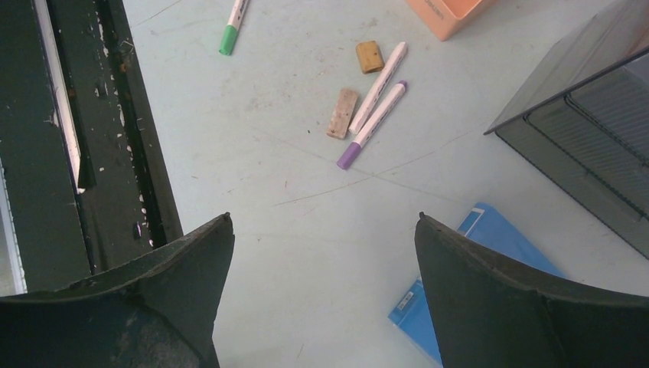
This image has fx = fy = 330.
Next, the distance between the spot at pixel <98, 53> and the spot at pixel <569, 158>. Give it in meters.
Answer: ~0.500 meters
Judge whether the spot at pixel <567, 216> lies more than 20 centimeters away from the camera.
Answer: yes
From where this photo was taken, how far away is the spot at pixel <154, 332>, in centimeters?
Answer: ~8.0 centimeters
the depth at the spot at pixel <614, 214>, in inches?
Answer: ~13.5 inches
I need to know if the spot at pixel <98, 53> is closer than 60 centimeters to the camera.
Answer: yes
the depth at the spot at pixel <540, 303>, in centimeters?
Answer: ~6.3 centimeters
